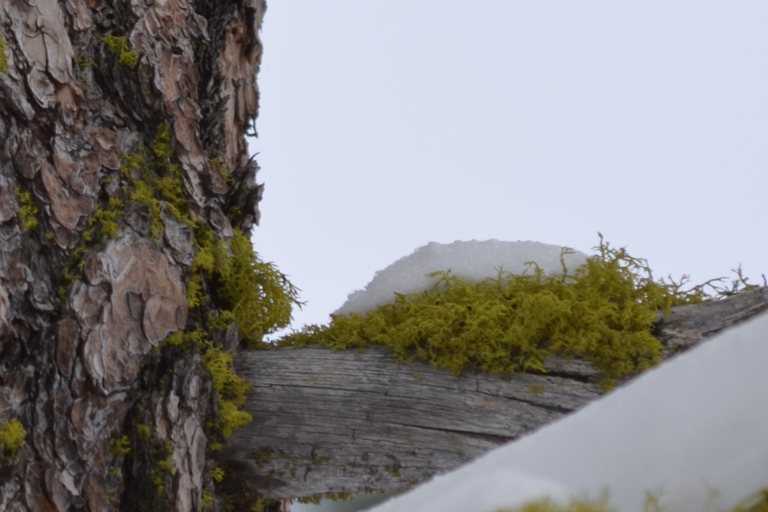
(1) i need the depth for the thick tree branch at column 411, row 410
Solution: Approximately 84 cm.
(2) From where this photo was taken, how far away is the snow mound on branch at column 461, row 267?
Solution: Its depth is about 91 cm.
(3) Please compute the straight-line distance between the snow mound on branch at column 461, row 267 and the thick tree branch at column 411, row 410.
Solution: Roughly 8 cm in a straight line.
